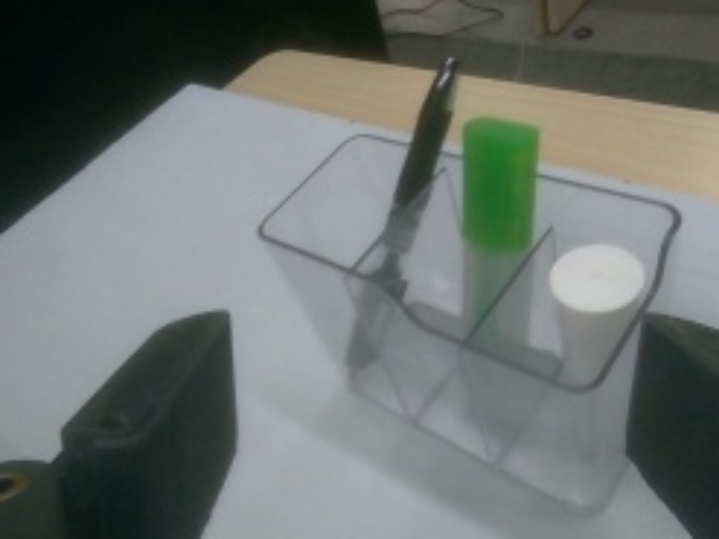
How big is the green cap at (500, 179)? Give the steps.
Physical size ~ 4.3 cm
Edge pixels: (500, 120), (500, 249)
Size in the image = 249 - 120 = 129 px
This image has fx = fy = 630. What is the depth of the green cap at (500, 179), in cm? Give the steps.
Depth = focal length * physical size / size in the image = 630 * 4.3 / 129 = 21.0 cm
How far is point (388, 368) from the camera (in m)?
0.24
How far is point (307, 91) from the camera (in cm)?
53.5
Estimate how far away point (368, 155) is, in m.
0.25
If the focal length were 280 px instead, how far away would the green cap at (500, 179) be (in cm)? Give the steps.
Depth = focal length * physical size / size in the image = 280 * 4.3 / 129 = 9.3 cm
